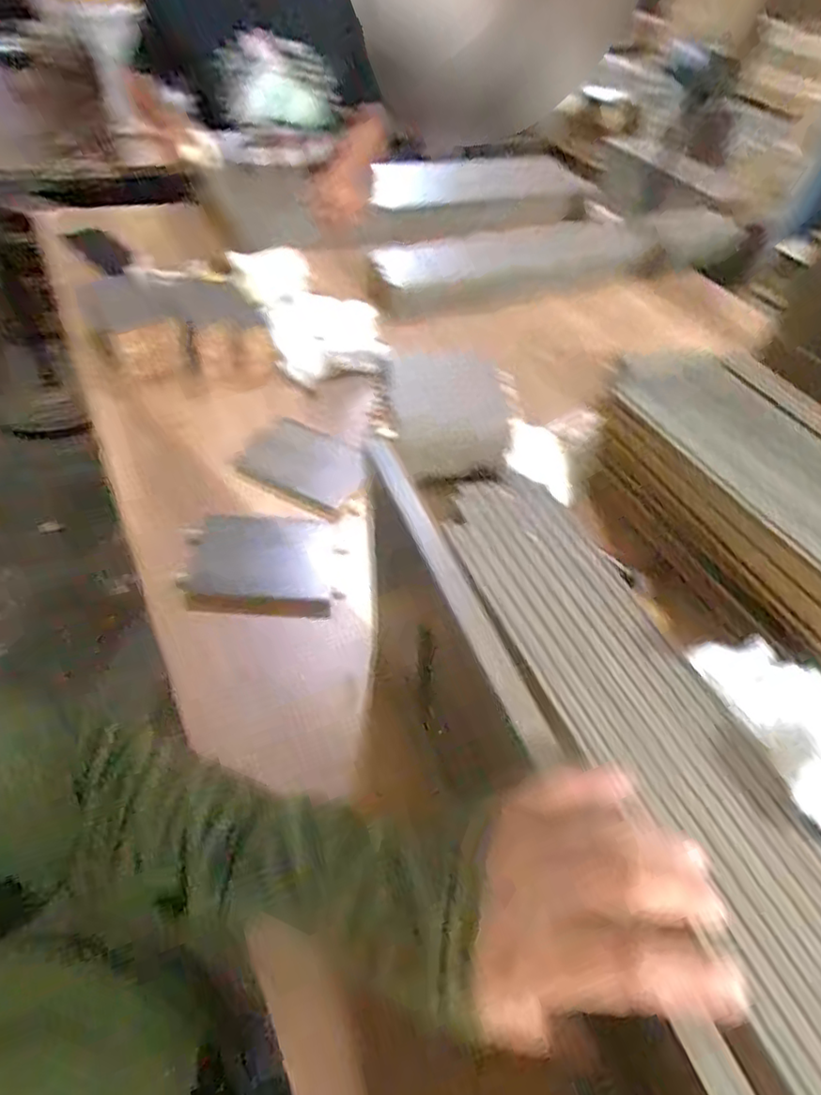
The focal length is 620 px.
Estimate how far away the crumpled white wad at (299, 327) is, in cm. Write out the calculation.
Edge pixels: (229, 254), (382, 368)
True size ≈ 30.1 cm
Size in the image = √((382 − 229)² + (368 − 254)²) = 191 px
Distance = focal length × true size / size in the image = 620 × 30.1 / 191 = 97.7 cm
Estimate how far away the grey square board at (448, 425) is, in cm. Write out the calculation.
Edge pixels: (443, 351), (443, 480)
True size ≈ 16.6 cm
Size in the image = 480 − 351 = 129 px
Distance = focal length × true size / size in the image = 620 × 16.6 / 129 = 79.8 cm
